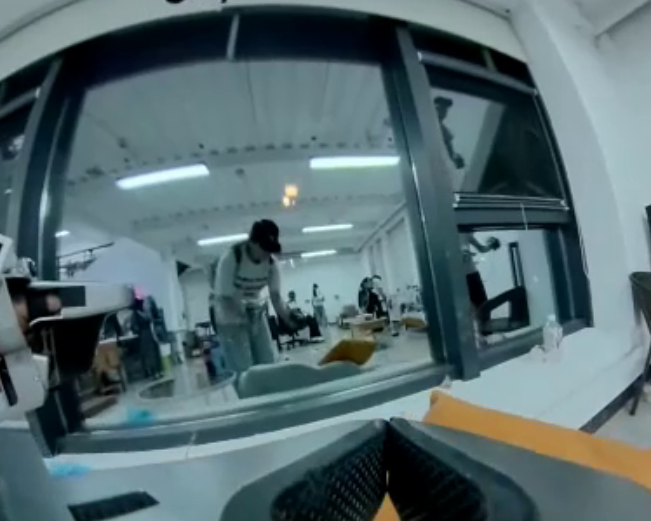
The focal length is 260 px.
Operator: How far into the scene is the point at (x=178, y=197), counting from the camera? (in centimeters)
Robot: about 459.7 cm
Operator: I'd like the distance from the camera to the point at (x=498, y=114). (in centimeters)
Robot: about 119.5 cm
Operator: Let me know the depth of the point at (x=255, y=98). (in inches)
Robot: about 104.4 in
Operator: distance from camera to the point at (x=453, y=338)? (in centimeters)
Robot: about 89.9 cm
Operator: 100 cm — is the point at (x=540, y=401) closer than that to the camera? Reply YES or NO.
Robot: YES
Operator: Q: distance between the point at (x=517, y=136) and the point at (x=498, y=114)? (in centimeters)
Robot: about 17.1 cm
